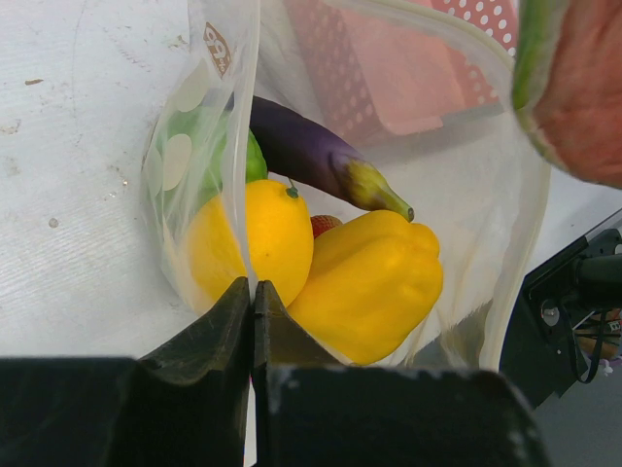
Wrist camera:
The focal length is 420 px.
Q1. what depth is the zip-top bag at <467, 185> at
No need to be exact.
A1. It's about 49 cm away.

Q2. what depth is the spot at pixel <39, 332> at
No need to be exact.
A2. It's about 28 cm away.

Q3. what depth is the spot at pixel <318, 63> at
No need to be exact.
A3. It's about 39 cm away.

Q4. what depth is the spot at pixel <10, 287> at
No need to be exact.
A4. It's about 27 cm away.

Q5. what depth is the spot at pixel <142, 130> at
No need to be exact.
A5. It's about 33 cm away.

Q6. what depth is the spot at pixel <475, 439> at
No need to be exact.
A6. It's about 3 cm away.

